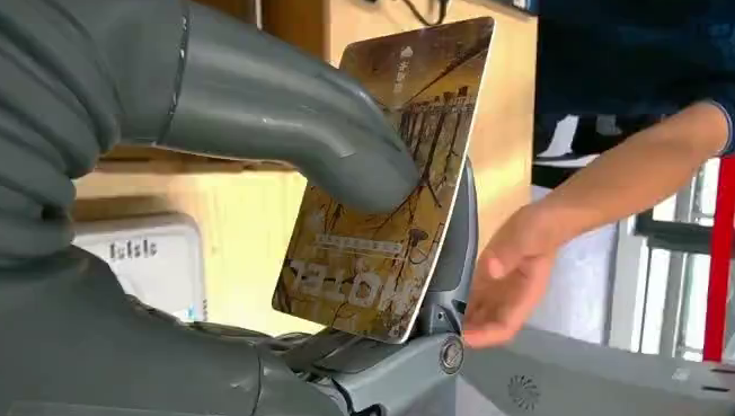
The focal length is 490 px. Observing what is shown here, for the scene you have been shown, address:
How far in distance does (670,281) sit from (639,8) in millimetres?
3241

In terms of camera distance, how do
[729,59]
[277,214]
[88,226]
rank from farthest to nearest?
1. [729,59]
2. [277,214]
3. [88,226]

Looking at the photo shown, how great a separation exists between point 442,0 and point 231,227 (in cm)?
27.7

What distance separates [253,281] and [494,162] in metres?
0.325

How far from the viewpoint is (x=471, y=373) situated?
4.227ft

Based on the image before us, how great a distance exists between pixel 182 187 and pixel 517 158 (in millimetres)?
415

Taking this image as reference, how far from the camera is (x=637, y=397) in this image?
97.2 cm

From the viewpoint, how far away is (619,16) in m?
0.667

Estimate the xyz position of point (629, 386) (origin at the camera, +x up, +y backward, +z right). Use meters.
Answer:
(-0.383, -0.982, 0.562)

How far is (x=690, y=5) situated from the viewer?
60.8 cm

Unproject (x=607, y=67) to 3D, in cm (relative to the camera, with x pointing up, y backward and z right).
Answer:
(21.5, -71.7, 36.5)

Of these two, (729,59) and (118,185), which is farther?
(729,59)

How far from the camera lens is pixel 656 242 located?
2.826 meters

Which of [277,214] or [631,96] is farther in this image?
[631,96]

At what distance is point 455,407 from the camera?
1.866m

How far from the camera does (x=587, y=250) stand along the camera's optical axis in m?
2.564

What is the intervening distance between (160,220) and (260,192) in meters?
0.083

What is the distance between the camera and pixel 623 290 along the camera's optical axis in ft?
9.476

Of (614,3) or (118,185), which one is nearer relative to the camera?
(118,185)

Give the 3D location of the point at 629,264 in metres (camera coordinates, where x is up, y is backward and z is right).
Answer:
(-0.349, -2.870, 1.625)

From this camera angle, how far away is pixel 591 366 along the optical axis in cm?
107.2

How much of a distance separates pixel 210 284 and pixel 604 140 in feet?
3.524

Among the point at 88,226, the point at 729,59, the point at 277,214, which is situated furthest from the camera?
the point at 729,59
